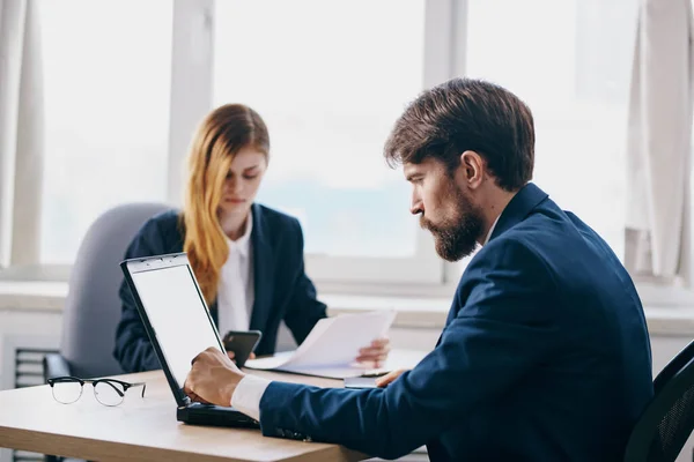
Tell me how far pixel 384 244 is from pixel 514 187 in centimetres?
176

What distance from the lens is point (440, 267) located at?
3.14 meters

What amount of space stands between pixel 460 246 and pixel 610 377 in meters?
0.33

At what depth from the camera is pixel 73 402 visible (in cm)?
152

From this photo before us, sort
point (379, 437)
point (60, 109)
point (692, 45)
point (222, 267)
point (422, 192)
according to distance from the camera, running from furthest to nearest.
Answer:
point (60, 109)
point (692, 45)
point (222, 267)
point (422, 192)
point (379, 437)

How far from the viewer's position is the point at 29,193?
3.15 meters

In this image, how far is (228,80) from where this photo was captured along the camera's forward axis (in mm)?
3256

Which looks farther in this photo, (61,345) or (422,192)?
(61,345)

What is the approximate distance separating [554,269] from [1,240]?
2.38 metres

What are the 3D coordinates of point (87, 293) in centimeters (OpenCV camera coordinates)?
(-68, 17, 235)

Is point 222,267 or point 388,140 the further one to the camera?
point 222,267

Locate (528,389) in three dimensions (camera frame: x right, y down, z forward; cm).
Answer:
(25, 22, 125)

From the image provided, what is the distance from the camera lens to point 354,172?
315 centimetres

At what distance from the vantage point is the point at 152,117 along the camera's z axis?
3.30 m

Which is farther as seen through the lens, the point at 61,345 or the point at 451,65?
the point at 451,65

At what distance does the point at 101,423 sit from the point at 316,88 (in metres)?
2.02

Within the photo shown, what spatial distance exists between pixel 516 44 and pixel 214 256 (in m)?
1.43

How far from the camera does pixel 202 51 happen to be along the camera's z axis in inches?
128

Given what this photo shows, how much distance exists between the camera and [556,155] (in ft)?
9.95

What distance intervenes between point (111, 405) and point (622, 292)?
2.78 ft

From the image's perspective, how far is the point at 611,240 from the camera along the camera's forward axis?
2.99 meters

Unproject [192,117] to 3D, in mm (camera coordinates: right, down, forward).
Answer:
(-560, -413, 3248)

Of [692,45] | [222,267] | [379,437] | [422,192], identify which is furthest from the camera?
[692,45]
